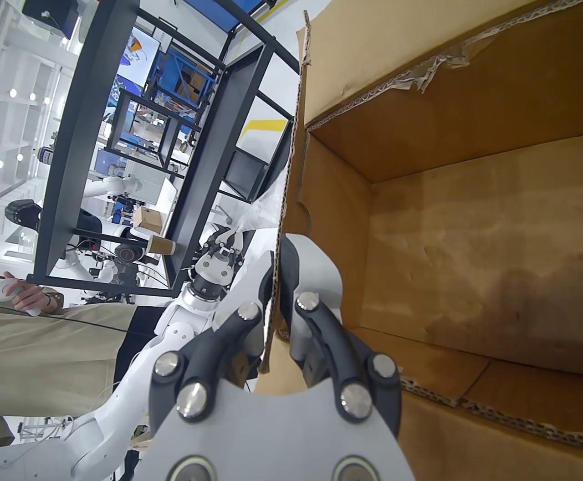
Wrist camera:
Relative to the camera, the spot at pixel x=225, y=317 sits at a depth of 81 mm.
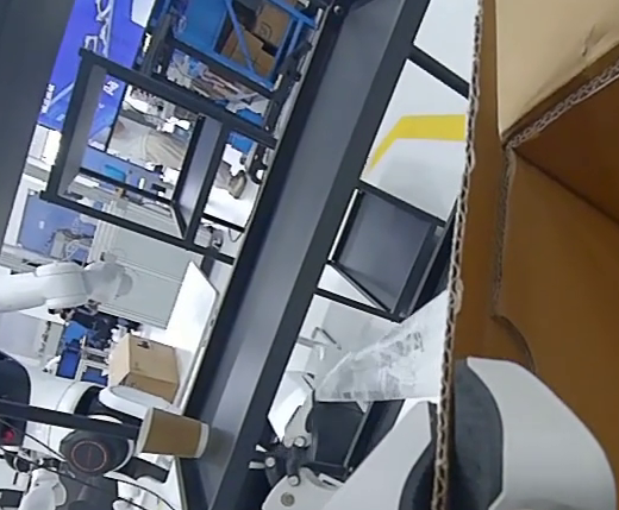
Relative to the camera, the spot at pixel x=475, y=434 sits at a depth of 94 mm.
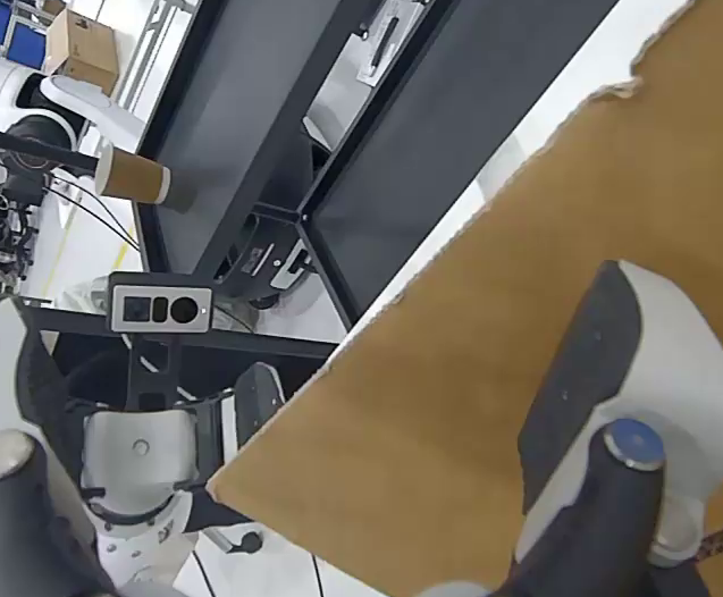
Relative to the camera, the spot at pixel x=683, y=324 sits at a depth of 86 mm.
